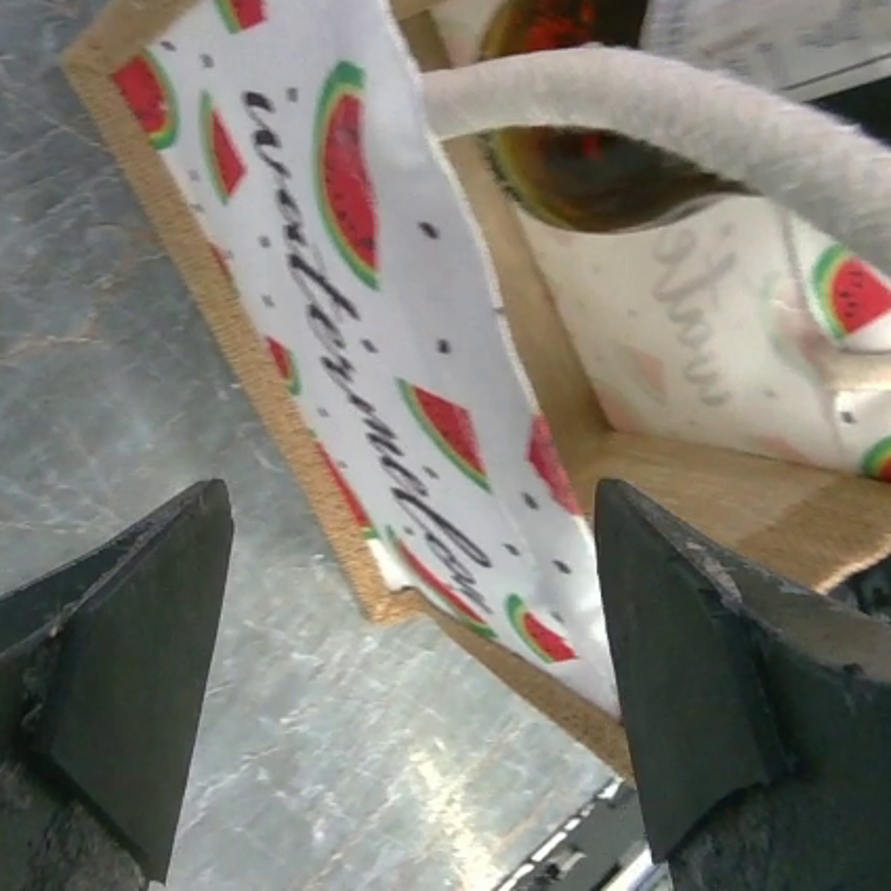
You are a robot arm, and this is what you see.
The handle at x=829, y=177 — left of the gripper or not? Nope.
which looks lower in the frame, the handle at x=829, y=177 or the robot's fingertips The robot's fingertips.
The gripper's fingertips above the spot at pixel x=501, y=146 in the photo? Nope.
